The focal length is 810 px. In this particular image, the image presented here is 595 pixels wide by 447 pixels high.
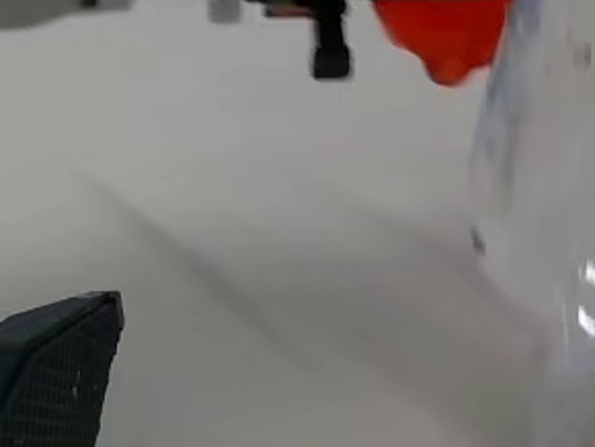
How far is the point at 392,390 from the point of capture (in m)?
0.30

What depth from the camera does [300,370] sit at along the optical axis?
1.038 feet

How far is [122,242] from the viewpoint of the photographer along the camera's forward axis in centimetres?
39.1

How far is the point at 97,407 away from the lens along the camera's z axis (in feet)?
0.31

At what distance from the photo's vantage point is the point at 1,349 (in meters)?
0.08

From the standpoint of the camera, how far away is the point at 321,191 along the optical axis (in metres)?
0.43

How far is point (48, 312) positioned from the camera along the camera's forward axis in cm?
9.1

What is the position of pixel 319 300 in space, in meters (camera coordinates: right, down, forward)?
(0.009, 0.033, 0.353)

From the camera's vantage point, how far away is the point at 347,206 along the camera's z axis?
418 millimetres

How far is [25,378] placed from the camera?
0.07 meters
